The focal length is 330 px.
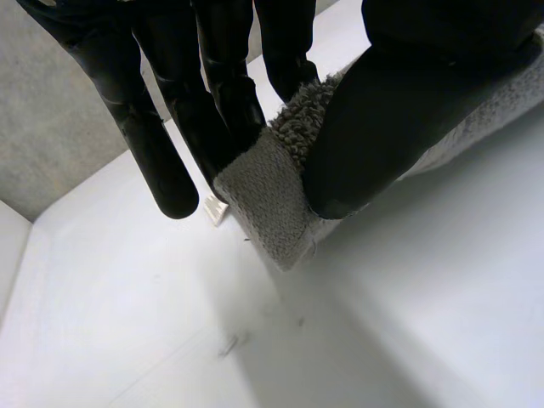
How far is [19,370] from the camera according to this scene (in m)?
0.333

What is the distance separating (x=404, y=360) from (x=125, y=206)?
426 mm

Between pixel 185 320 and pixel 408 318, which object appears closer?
pixel 408 318

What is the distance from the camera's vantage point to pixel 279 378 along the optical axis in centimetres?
20.0

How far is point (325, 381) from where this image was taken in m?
0.187

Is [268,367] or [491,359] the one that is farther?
[268,367]

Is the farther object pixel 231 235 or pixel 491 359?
pixel 231 235

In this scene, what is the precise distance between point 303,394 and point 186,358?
0.318 ft

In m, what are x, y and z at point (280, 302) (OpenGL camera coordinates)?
(0.005, -0.068, -0.239)

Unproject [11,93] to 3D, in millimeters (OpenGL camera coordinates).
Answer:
(-451, 195, -570)

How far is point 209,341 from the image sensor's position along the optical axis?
0.800 feet

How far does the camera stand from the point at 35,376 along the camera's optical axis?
0.313 m

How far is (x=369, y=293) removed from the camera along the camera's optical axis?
213 millimetres

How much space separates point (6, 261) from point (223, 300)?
1.476 feet

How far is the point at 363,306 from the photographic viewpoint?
8.22 inches

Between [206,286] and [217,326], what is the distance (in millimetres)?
44

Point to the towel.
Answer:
[268,200]

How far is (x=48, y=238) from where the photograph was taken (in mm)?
549
